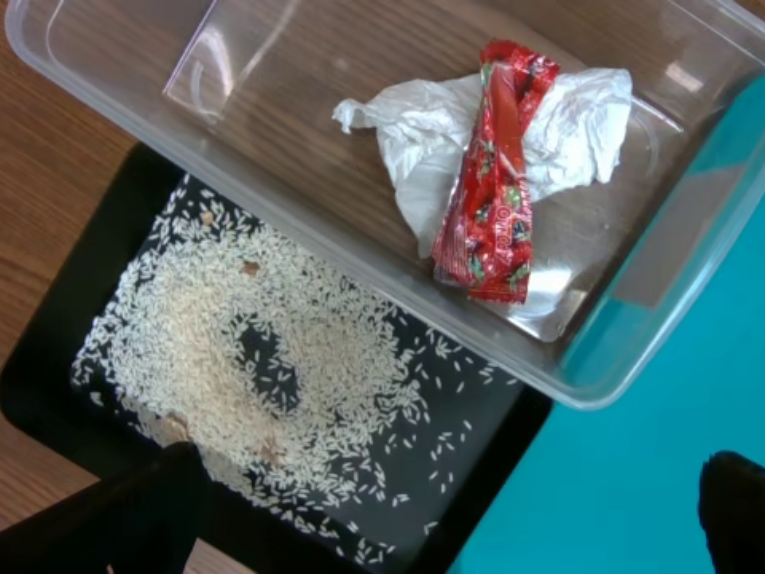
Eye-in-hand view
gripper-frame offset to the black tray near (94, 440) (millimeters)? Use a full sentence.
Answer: It's 220 mm left, 148 mm down and 168 mm forward in the gripper's frame.
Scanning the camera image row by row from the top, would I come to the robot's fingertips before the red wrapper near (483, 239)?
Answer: No.
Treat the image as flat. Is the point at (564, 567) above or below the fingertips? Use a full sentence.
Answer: In the image, the point at (564, 567) is below the fingertips.
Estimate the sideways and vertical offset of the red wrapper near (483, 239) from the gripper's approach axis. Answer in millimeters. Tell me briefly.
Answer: You'd move 14 mm right and 23 mm down.
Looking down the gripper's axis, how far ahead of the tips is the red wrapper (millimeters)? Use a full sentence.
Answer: Counting only the direction the gripper points, the red wrapper is ahead of the jaw tips by 181 mm.
